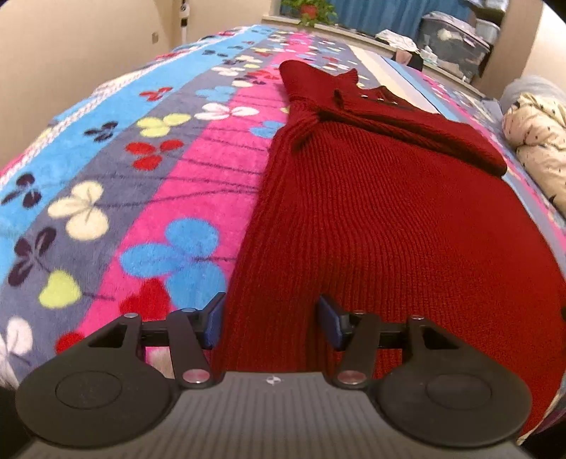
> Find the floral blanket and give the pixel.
123,169
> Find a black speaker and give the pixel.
black speaker not found
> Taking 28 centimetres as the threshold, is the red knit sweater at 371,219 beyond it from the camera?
no
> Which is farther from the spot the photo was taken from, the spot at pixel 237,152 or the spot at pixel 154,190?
the spot at pixel 237,152
